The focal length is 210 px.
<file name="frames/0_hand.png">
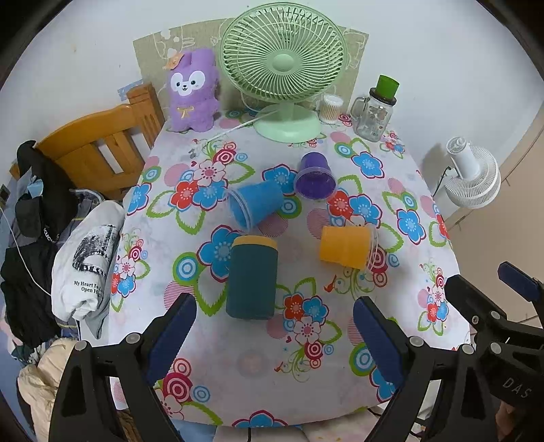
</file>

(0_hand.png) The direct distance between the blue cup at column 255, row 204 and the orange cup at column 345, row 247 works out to 147 mm.
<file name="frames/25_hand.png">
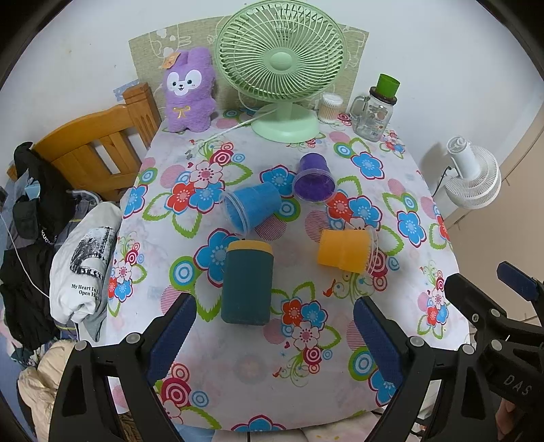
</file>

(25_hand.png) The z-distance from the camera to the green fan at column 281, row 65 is 247 mm.
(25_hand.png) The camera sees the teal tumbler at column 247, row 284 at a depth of 260 mm.
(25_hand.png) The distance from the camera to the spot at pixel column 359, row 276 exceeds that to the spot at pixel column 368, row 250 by 53 mm.
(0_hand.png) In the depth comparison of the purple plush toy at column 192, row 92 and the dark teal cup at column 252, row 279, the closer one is the dark teal cup.
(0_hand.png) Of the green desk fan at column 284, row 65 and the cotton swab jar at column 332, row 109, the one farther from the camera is the cotton swab jar.
